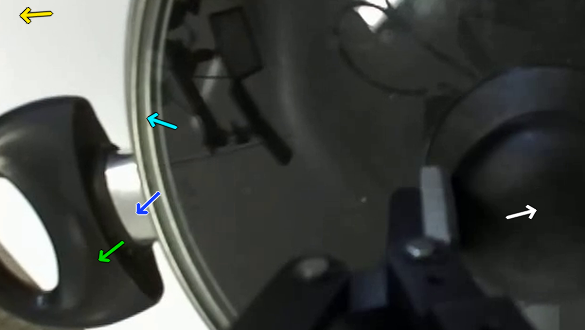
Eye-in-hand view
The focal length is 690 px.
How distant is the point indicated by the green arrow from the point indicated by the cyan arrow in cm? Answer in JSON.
{"value_cm": 6.0}
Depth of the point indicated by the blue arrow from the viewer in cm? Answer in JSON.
{"value_cm": 25.2}
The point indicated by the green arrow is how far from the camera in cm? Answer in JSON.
{"value_cm": 25.4}
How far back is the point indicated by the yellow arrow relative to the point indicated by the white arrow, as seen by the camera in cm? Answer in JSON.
{"value_cm": 20.9}
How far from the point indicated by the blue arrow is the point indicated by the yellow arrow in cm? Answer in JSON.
{"value_cm": 15.5}
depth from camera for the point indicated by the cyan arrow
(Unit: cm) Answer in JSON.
{"value_cm": 22.1}
